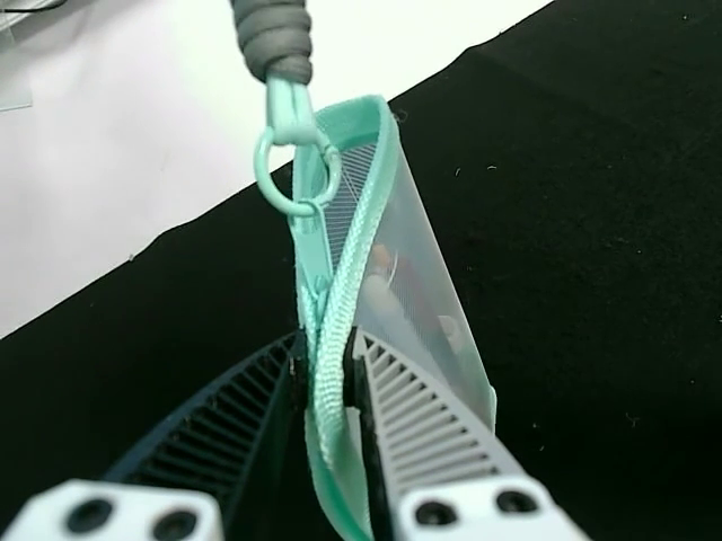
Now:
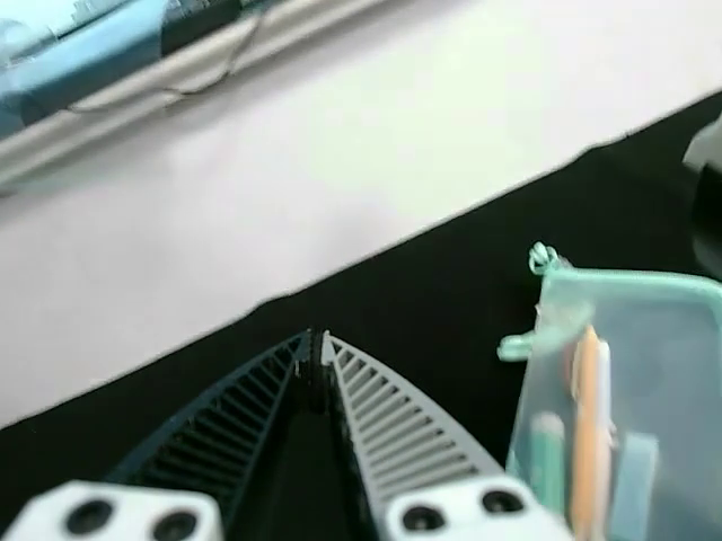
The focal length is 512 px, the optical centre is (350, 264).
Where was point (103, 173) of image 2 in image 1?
out of view
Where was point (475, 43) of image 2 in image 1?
out of view
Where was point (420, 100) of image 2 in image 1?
out of view
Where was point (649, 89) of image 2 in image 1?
out of view
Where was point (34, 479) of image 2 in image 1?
out of view
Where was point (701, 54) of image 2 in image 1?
out of view
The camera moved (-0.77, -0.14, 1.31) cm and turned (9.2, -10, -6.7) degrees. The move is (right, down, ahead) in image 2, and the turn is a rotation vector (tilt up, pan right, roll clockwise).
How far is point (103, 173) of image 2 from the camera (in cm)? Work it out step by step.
Match in image 1: out of view, so can't triangulate
Estimated depth ≈ 51.3 cm
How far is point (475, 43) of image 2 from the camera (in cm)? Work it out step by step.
Match in image 1: out of view, so can't triangulate
Estimated depth ≈ 52.5 cm
